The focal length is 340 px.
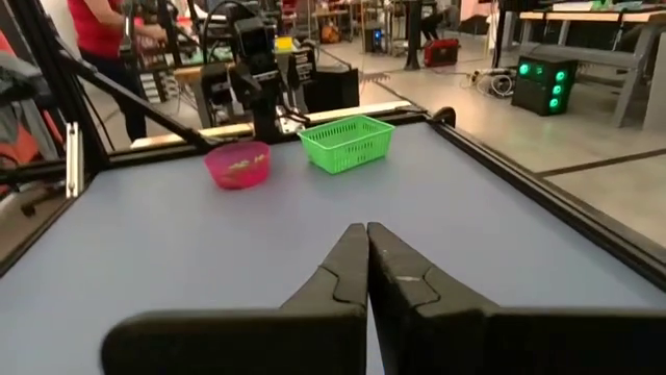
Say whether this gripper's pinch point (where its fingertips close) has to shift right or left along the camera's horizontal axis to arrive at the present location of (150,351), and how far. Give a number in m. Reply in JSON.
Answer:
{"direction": "left", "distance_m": 0.030}

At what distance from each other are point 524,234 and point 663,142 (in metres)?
2.832

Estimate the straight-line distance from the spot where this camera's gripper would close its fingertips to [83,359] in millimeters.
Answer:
345

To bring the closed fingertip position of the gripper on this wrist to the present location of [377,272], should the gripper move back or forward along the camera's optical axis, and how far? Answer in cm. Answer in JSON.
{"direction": "back", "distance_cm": 2.6}

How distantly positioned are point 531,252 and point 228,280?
34.8 centimetres

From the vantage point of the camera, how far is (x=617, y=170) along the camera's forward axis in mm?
2047

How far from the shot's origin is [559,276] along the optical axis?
348 mm

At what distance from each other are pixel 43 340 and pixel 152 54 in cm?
197.4

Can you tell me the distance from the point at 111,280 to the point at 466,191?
0.493 metres

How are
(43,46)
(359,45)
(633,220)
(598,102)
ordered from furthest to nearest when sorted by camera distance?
(359,45) → (598,102) → (633,220) → (43,46)

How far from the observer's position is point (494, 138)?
2.637 m

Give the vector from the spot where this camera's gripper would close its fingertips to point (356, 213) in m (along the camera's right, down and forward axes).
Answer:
(0.026, 0.021, 0.377)

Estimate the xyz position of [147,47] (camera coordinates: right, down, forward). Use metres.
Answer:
(-1.044, -0.785, 1.908)

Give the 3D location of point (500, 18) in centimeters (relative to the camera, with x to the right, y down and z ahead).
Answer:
(183.4, -181.4, 363.6)

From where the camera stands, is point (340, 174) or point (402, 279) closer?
point (402, 279)

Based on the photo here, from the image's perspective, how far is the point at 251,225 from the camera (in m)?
0.481

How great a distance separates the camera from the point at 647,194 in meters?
1.806

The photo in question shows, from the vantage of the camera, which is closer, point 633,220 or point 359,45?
point 633,220

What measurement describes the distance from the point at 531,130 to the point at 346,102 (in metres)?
1.508

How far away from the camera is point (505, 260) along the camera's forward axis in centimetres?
37.6

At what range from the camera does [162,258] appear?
17.02 inches

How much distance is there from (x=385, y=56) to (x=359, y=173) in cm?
488.2

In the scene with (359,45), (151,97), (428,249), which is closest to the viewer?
(428,249)

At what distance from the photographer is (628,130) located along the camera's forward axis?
2539 millimetres

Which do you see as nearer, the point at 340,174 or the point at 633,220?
the point at 340,174

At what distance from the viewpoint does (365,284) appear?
6.7cm

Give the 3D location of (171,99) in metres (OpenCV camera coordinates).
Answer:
(-0.967, -0.521, 2.037)
